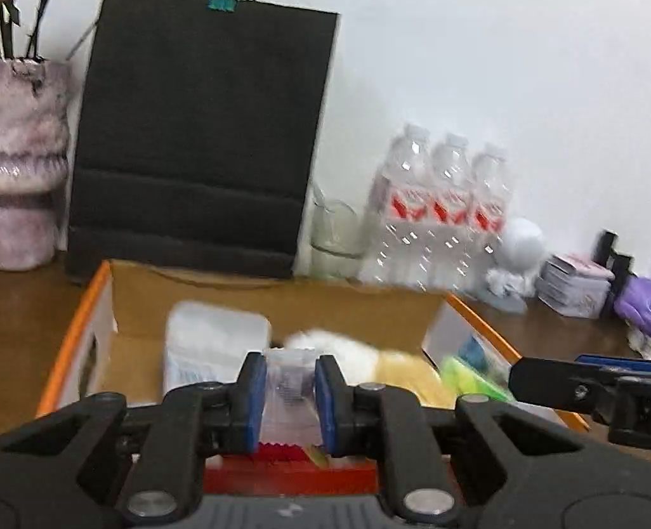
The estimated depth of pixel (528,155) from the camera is 26.5 inches.
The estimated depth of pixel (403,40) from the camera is 22.6 inches.
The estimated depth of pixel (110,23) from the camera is 15.8 inches.
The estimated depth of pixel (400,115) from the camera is 24.1 inches.
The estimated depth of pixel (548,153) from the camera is 26.8 inches.
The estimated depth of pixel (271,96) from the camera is 18.1 inches.
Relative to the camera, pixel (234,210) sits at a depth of 19.3 inches.
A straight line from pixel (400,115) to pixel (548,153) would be 10.4 inches long.
